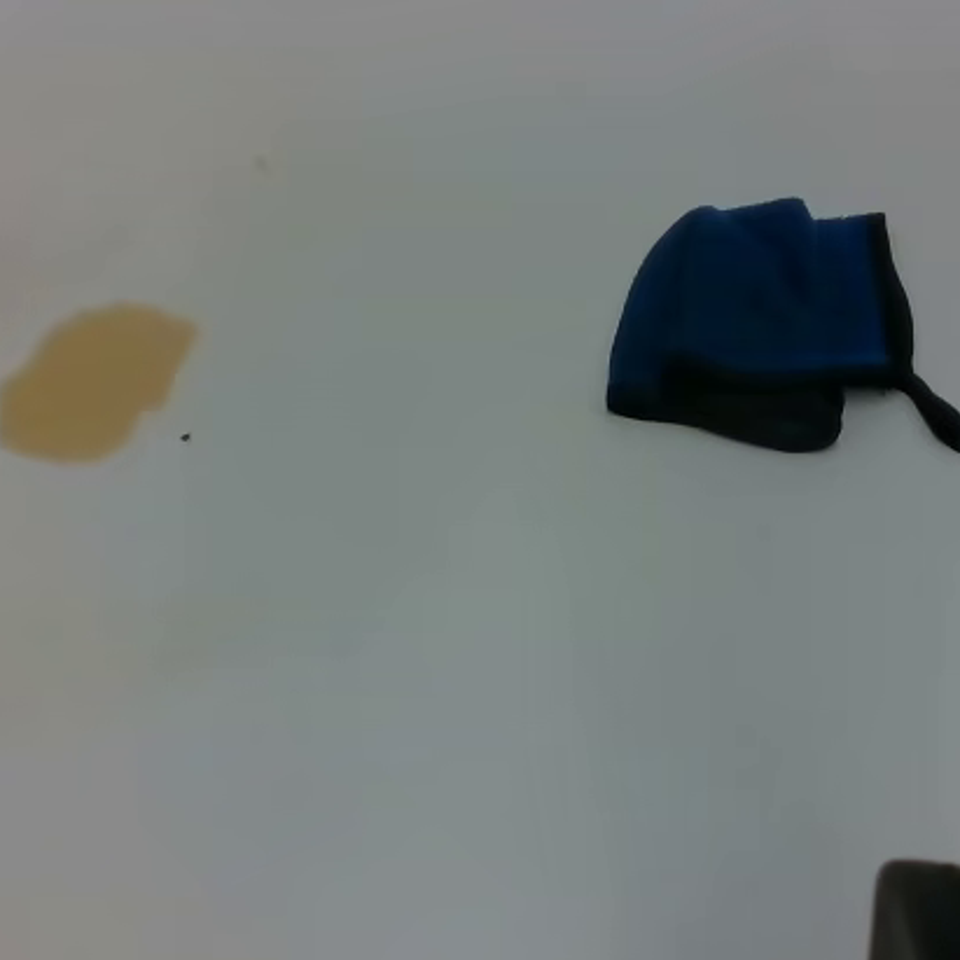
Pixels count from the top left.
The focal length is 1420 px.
**Question:** To move the brown stain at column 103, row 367 onto the spot of the blue rag by the shortest path, which way does it go in the image, right or left?
**Answer:** Right.

**Question:** If the brown stain shifted slightly left in the frame, would the horizontal distance between the brown stain and the blue rag shrink?
**Answer:** No.

